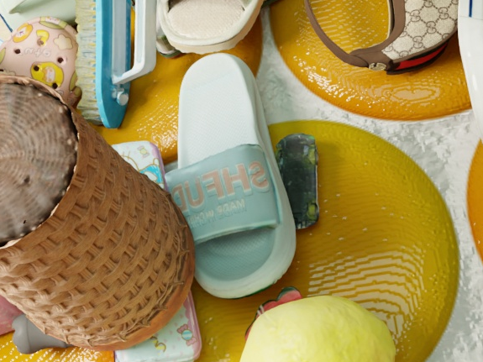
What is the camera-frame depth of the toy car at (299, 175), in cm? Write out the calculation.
Opposite edges: (291, 133), (310, 227)
Real size parallel to the image plane ≈ 8.6 cm
Size in the image = √((310 − 291)² + (227 − 133)²) = 96 px
Focal length ≈ 770 px
Distance from the camera = focal length × real size ÷ size in the image = 770 × 8.6 ÷ 96 = 69.0 cm
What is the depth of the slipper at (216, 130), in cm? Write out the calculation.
Opposite edges: (197, 60), (256, 292)
Real size parallel to the image plane ≈ 21.2 cm
Size in the image = √((256 − 197)² + (292 − 60)²) = 239 px
Distance from the camera = focal length × real size ÷ size in the image = 770 × 21.2 ÷ 239 = 68.3 cm
